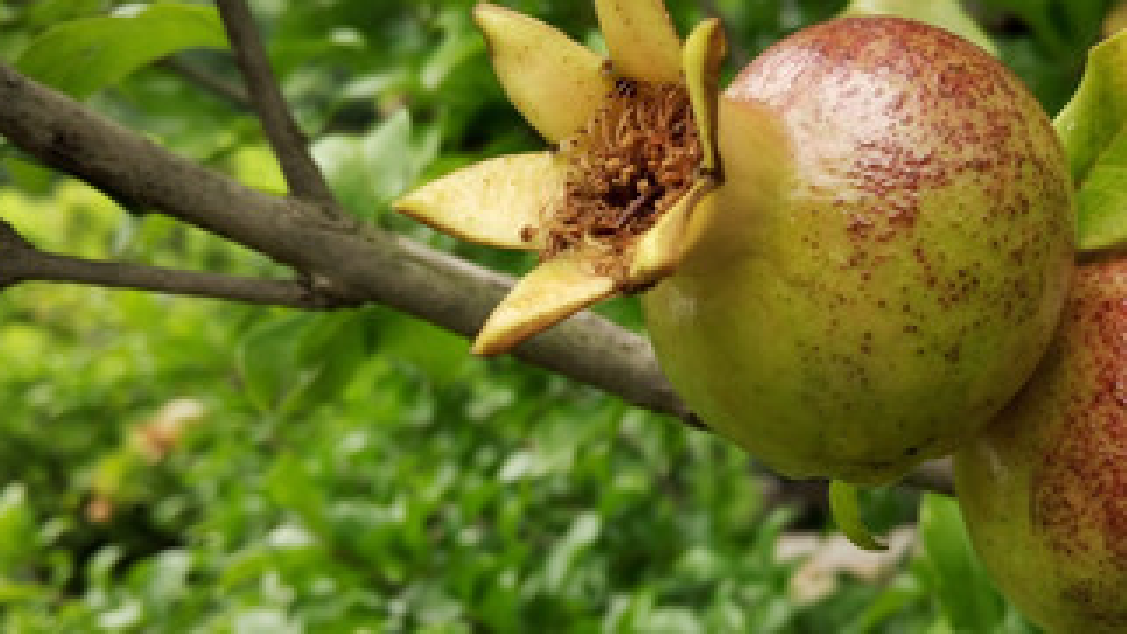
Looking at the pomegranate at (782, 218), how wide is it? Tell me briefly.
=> roughly 5.9 cm
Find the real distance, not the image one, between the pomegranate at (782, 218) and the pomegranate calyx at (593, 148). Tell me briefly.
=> Looks like 3.5 cm.
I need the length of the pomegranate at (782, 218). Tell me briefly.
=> Roughly 8.6 cm at its longest.
